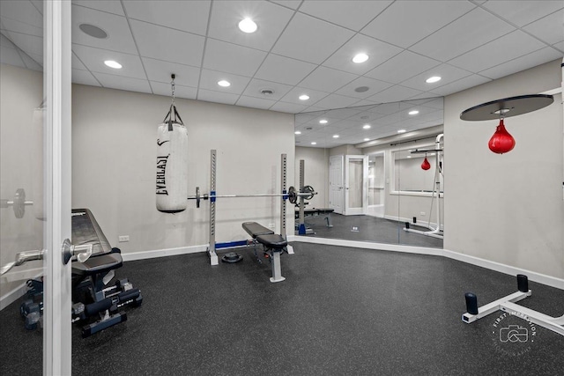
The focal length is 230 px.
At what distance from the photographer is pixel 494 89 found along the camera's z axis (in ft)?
10.7

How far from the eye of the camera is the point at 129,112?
12.0ft

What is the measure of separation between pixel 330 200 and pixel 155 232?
393 centimetres

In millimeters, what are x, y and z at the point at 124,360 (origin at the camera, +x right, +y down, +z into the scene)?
(-1096, 1203, 1631)

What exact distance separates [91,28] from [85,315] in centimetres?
254

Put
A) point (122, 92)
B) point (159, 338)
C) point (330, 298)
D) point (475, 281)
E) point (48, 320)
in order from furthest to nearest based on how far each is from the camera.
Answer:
point (122, 92), point (475, 281), point (330, 298), point (159, 338), point (48, 320)

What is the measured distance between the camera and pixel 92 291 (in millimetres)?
2109

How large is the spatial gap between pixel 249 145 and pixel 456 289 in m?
3.72

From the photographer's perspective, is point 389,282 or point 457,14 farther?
point 389,282

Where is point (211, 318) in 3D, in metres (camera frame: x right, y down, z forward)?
(-0.64, 1.18, 2.12)

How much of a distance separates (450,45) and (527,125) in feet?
5.22

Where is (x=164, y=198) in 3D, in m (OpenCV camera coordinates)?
(-1.35, 0.12, 2.68)

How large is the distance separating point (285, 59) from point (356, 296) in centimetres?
279

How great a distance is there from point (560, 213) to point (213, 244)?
4496mm

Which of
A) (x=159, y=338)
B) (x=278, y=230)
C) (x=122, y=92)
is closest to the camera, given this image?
(x=159, y=338)

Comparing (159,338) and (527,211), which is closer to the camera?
(159,338)

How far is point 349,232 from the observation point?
5.21 metres

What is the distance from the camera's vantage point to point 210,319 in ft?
6.91

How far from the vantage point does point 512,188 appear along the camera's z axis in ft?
10.3

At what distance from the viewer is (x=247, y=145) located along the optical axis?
4.41 m

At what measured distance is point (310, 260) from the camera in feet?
12.2

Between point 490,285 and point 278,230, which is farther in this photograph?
point 278,230

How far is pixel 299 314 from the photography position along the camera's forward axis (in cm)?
219
